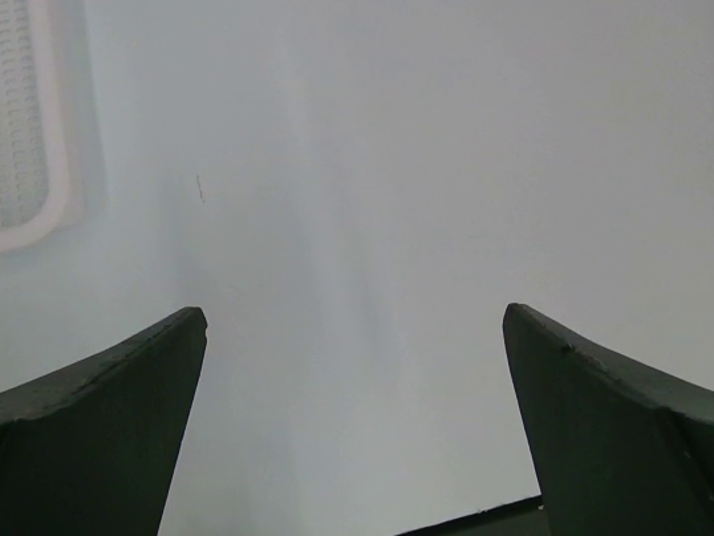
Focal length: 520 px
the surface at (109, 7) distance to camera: 0.46 meters
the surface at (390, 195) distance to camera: 0.45 meters
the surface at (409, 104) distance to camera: 0.46 meters
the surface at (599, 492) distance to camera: 0.09 meters
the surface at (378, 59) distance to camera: 0.47 meters
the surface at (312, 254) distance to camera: 0.44 meters
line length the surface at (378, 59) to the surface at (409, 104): 0.05 meters
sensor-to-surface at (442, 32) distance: 0.47 meters
